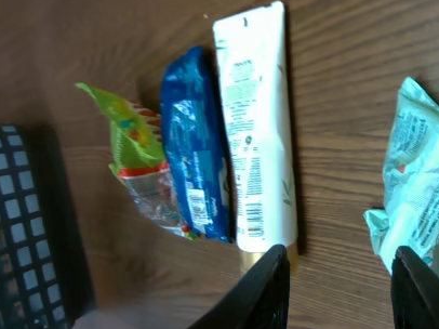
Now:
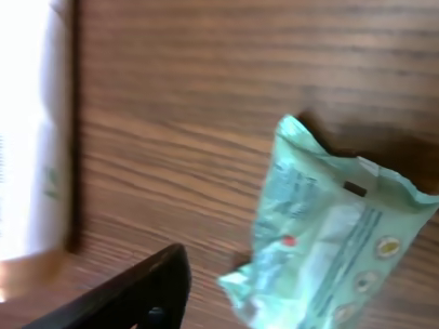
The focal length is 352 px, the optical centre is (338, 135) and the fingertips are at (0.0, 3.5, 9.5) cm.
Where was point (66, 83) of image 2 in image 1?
[288, 118]
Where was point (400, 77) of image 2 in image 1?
out of view
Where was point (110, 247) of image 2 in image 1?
[327, 246]
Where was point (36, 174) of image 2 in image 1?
[277, 186]
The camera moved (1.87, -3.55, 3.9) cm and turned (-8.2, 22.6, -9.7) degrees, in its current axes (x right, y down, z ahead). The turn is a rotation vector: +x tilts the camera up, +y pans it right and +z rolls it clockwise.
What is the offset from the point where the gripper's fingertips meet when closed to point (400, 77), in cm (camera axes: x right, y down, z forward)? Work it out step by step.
In image 1: out of view, so can't triangulate
Depth ≈ 16.3 cm
Right of the camera = (x - centre x) · depth / focal length = (400 - 338) · 16.3 / 352 = 2.9 cm
Down from the camera = (y - centre y) · depth / focal length = (77 - 135) · 16.3 / 352 = -2.7 cm
Offset = (right, down, depth) - fingertips = (2.9, -2.7, 16.3) - (0.0, 3.5, 9.5) = (2.9, -6.2, 6.8) cm
If I closed now, would that point be between the fingertips? no
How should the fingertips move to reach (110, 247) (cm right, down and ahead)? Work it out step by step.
In image 1: (327, 246)
Lens distortion: small
Without the rotation = (327, 246) rotated by (8.2, -22.6, 9.7) degrees = (165, 185)
Disparity in y = 185 - 247 = -62 px
Pixels from centre = 185 - 135 = 50 px
Depth = (focal length · move down - pixels from centre · move ahead) / disparity = (352 · (-3.55) - 50 · 3.9) / (-62) = (-1249.6 - 195) / (-62) = -1444.6 / (-62) = 23.3 cm
Right of the camera ≈ -15.3 cm
Down from the camera ≈ 7.4 cm
Offset = (right, down, depth) - fingertips = (-15.3, 7.4, 23.3) - (0.0, 3.5, 9.5) = (-15.3, 3.9, 13.8) cm
If I closed now, would that point be between the fingertips? no
